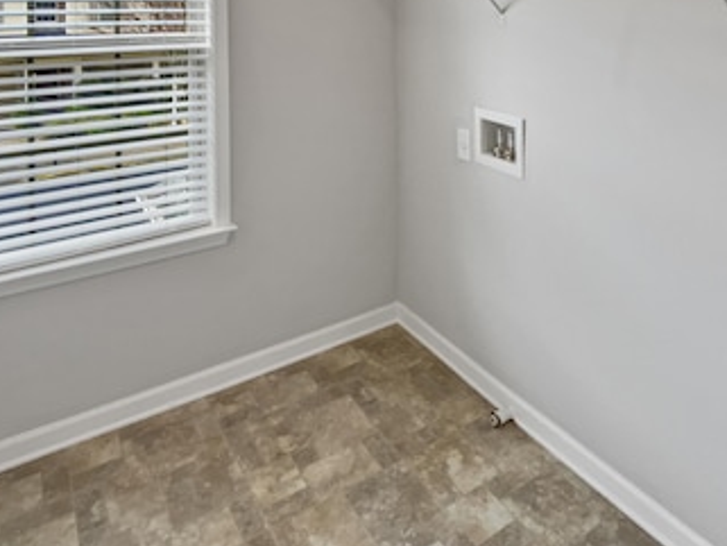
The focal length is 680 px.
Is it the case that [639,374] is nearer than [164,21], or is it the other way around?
[639,374]

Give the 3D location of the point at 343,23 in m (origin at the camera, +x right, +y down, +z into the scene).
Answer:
(-0.08, -1.11, 2.97)

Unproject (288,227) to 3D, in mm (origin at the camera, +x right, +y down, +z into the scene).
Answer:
(-323, -212, 3086)

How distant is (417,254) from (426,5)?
1.15 metres

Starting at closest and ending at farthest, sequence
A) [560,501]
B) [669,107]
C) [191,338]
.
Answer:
[669,107] → [560,501] → [191,338]

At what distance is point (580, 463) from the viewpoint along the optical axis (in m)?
2.40

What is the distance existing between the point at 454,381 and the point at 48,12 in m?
2.11

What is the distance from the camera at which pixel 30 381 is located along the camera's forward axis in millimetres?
2630

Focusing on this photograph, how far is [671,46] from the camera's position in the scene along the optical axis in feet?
5.90

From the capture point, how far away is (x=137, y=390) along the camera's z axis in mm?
2860

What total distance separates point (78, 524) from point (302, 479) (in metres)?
0.71

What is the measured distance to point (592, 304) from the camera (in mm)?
2264

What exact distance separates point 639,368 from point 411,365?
121 centimetres

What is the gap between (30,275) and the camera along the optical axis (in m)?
2.52

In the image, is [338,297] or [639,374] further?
[338,297]

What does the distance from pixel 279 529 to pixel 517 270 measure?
1241mm

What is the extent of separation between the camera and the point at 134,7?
8.33 ft

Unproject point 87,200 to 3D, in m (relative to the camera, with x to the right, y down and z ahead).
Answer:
(-1.01, -0.28, 2.61)

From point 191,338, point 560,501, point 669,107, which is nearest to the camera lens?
point 669,107

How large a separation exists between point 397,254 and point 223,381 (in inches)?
40.8

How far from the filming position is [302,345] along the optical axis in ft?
10.6

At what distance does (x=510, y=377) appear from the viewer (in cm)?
275
